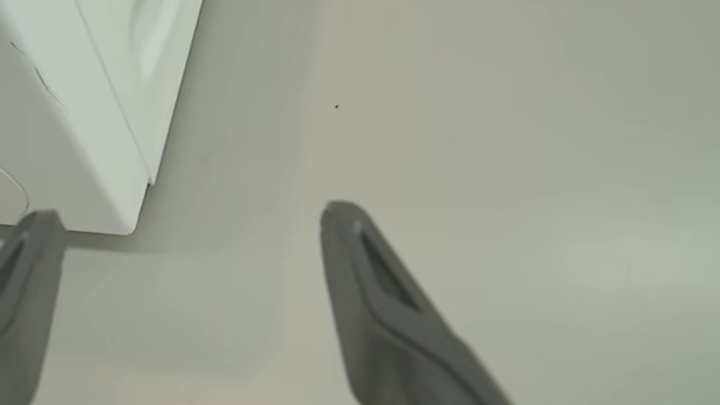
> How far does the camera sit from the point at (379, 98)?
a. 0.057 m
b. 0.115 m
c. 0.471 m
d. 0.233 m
c
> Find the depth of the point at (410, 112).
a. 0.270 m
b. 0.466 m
b
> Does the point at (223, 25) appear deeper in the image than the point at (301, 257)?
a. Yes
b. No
a
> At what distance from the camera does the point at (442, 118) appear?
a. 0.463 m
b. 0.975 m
a
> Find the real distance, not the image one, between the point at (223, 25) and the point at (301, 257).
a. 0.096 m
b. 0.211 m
b
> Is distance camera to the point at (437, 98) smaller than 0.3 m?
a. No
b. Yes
a
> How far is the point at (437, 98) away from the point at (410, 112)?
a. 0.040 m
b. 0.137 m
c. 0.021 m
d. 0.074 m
c
